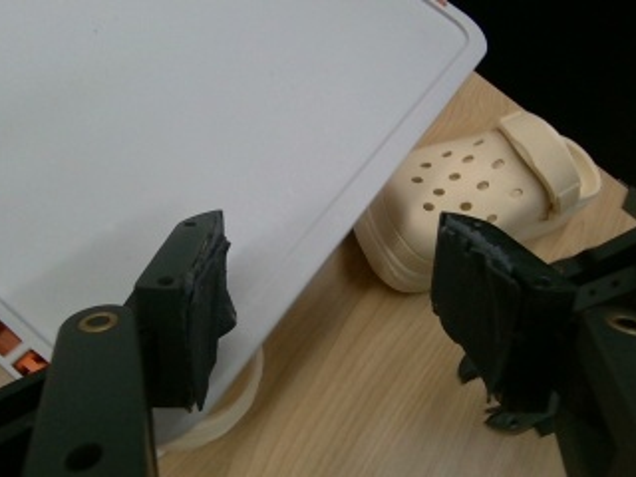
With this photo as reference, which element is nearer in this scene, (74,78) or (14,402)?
(14,402)

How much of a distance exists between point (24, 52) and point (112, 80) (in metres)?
0.03

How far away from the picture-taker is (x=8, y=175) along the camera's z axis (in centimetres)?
11.1

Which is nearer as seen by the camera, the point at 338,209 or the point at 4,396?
the point at 4,396

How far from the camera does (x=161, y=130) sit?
0.443 ft

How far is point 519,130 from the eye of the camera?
1.054 feet

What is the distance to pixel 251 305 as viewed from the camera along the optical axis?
11.6 cm

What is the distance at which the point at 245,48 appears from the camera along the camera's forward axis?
0.541 feet

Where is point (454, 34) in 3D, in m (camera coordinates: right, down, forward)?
(0.066, -0.099, 0.214)

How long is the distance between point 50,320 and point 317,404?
0.21 m

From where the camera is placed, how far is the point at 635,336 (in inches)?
2.61

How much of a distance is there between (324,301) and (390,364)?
64 mm

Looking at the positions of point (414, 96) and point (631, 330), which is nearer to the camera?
point (631, 330)

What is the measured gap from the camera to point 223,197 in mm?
131

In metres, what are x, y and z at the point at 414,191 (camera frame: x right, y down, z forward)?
(0.066, -0.032, 0.304)

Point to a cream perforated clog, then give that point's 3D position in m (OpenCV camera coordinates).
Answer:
(483, 189), at (0.119, -0.035, 0.319)

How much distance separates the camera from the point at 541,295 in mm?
72

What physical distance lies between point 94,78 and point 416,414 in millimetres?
275
